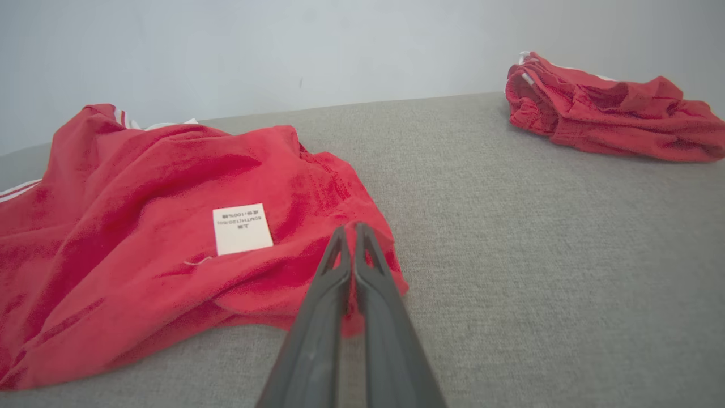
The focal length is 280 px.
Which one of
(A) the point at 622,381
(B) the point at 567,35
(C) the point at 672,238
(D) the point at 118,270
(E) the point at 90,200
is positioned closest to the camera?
(A) the point at 622,381

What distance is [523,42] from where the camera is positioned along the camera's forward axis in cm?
48.0

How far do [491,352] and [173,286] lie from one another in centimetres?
15.0

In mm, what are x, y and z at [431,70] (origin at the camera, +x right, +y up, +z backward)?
(128, 293, -517)

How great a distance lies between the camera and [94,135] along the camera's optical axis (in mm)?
253

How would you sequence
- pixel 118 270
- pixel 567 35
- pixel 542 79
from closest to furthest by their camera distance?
1. pixel 118 270
2. pixel 542 79
3. pixel 567 35

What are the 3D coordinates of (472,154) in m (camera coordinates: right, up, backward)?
(0.094, 0.063, -0.240)

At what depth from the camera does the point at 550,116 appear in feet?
0.782

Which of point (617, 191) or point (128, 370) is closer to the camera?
point (128, 370)

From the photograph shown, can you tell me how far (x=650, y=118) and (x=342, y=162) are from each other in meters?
0.246

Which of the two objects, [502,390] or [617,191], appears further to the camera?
[617,191]

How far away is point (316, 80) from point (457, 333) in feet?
1.782

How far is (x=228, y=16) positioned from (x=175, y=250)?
20.49 inches

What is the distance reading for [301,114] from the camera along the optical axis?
36.6 centimetres

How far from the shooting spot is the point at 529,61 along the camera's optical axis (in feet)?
0.930

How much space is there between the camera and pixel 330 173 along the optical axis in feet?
0.644

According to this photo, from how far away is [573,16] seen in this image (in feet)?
1.471

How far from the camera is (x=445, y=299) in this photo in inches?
5.70

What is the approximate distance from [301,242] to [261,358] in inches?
2.30

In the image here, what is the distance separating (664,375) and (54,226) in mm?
361

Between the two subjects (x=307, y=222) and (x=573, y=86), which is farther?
(x=573, y=86)

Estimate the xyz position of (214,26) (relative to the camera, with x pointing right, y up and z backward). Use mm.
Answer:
(-267, 357, -481)

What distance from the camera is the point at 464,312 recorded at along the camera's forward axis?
13.9 cm
